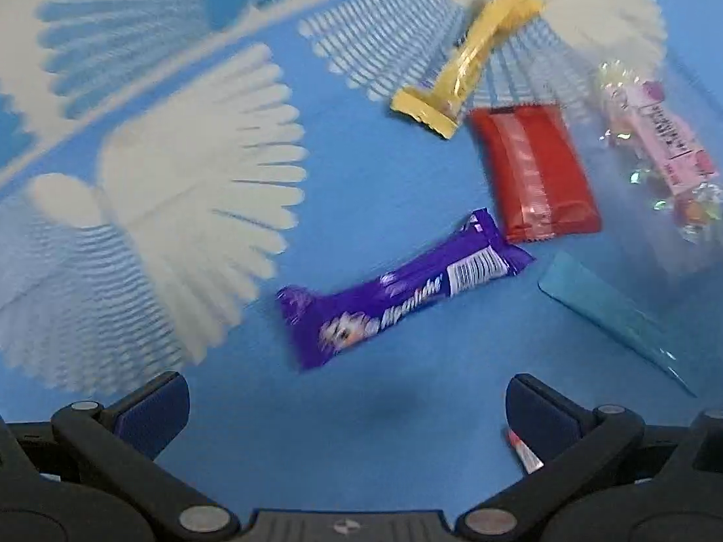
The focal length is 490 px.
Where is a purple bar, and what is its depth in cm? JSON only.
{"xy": [398, 289], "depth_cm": 25.8}
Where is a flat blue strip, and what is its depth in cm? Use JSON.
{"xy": [608, 311], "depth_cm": 24.4}
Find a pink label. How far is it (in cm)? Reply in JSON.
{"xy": [661, 148], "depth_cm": 26.6}
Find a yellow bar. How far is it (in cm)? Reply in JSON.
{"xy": [470, 61], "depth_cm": 29.8}
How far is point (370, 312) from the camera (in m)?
0.256
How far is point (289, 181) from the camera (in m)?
0.294
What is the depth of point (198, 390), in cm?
26.6
